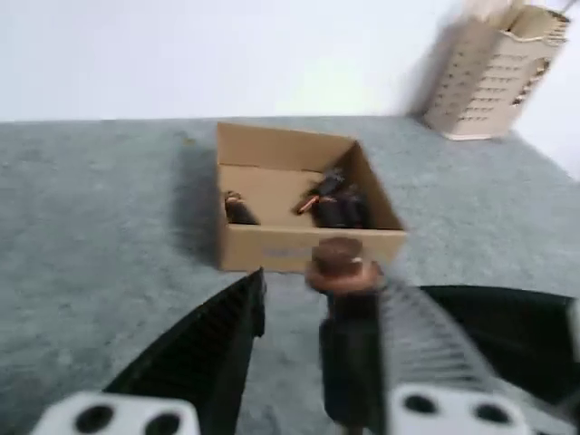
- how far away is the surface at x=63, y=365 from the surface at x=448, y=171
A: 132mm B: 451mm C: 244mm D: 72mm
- B
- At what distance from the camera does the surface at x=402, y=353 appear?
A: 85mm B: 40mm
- A
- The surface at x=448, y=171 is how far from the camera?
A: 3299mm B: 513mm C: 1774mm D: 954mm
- B
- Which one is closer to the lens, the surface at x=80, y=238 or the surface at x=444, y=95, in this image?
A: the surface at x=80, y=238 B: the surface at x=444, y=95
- A
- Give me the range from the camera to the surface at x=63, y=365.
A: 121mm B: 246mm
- B
